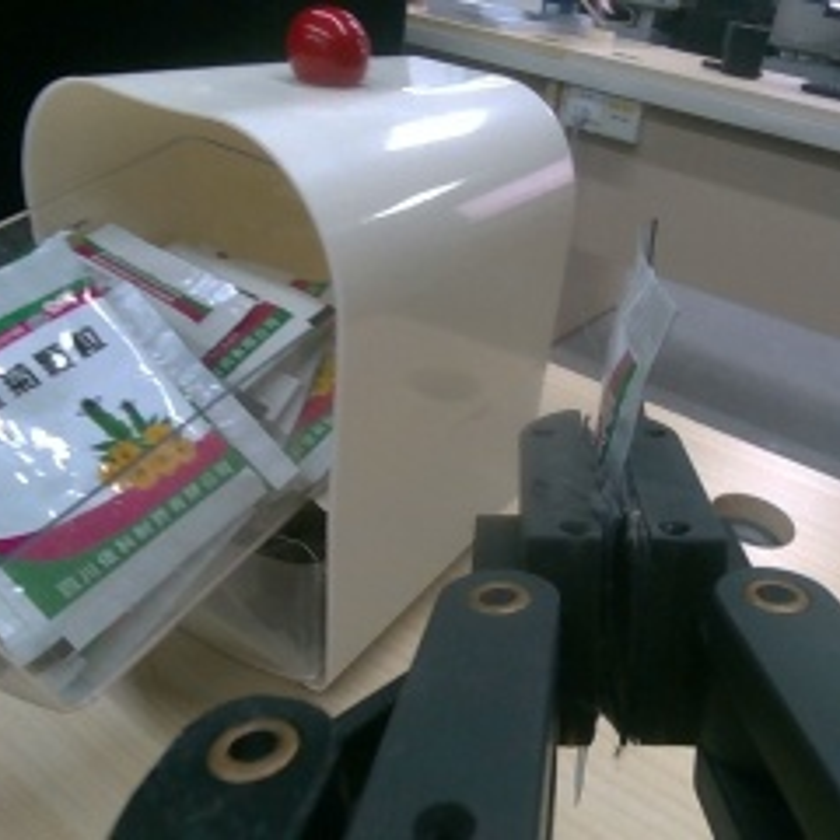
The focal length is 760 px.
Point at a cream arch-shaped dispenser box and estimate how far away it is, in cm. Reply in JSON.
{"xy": [358, 264], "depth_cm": 20.2}
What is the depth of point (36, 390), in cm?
18.3
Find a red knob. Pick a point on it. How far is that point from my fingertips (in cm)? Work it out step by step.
Where the fingertips would meet: pixel (580, 464), depth ≈ 11.2 cm
Red knob: pixel (323, 43), depth ≈ 23.4 cm
Forward = object depth - fingertip depth = 23.4 - 11.2 = 12.2 cm
Right of the fingertips ≈ -7.0 cm
Down from the fingertips ≈ -12.3 cm
Distance = sqrt(forward^2 + right^2 + down^2) = sqrt(12.2^2 + (-7.0)^2 + (-12.3)^2) = 18.7 cm
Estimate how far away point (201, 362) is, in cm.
23.7
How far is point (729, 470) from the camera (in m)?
0.48
